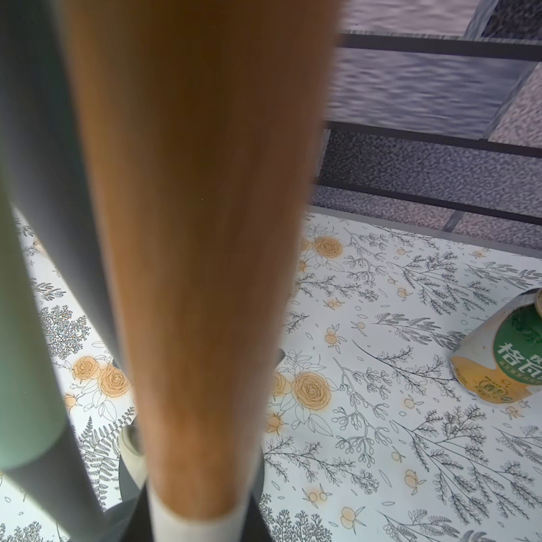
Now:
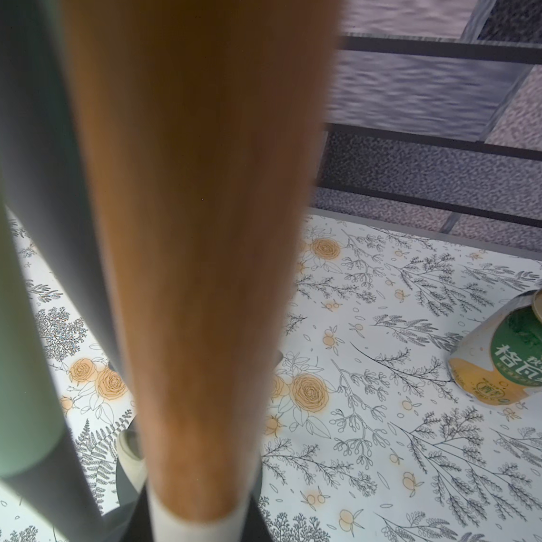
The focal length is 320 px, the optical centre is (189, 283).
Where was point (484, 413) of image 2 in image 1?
[487, 412]
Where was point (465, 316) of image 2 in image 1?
[467, 315]
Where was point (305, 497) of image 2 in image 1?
[307, 494]
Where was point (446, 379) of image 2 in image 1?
[448, 378]
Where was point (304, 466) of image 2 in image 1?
[306, 464]
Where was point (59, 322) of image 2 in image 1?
[62, 320]
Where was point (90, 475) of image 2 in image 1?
[93, 472]
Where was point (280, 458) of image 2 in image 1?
[282, 456]
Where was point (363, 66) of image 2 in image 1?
[366, 64]
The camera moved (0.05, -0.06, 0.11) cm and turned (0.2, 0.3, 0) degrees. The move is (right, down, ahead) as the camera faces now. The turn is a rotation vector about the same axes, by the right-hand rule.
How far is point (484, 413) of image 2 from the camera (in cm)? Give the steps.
Same point in image 1: (487, 412)
Lens distortion: small, but non-square pixels can throw off triangulation
Depth ≈ 32.8 cm
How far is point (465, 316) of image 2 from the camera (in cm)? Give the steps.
Same point in image 1: (467, 315)
Lens distortion: small
With the camera's turn undone = (467, 315) rotated by (-0.2, -0.3, 0) degrees = (464, 316)
Disparity in x = 464 - 465 = -1 px, too small to triangulate
Depth ≈ 39.1 cm
